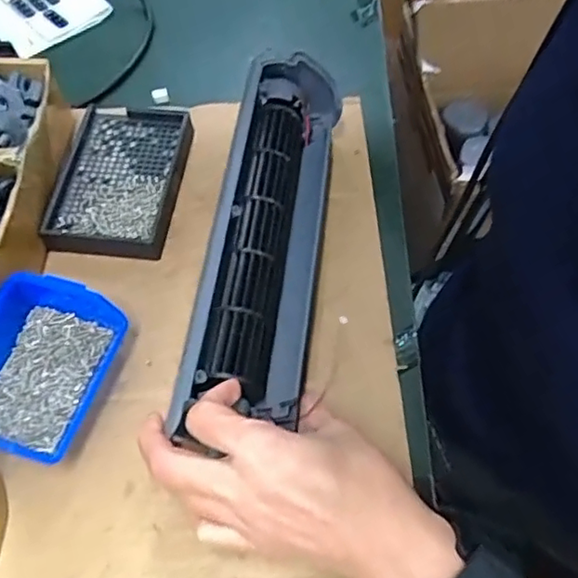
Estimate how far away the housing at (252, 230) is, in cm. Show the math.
Endpoints: (308, 56), (217, 456)
Real size ≈ 28.2 cm
Size in the image = √((308 − 217)² + (456 − 56)²) = 410 px
Focal length ≈ 600 px
Depth = focal length × real size / size in the image = 600 × 28.2 / 410 = 41.3 cm
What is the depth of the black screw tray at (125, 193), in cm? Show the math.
Endpoints: (136, 110), (96, 254)
Real size ≈ 12.3 cm
Size in the image = √((136 − 96)² + (254 − 110)²) = 149 px
Depth = focal length × real size / size in the image = 600 × 12.3 / 149 = 49.5 cm
